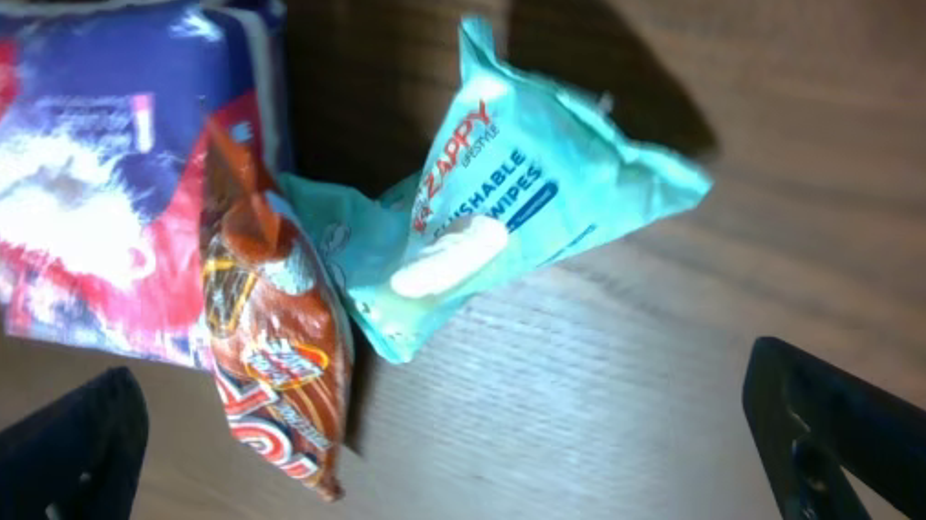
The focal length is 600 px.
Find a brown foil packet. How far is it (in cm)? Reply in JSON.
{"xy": [280, 339], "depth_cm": 18.2}
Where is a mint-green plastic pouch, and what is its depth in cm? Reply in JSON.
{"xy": [537, 184], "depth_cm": 15.8}
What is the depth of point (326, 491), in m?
0.224
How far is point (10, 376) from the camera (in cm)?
34.8
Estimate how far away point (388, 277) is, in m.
0.177
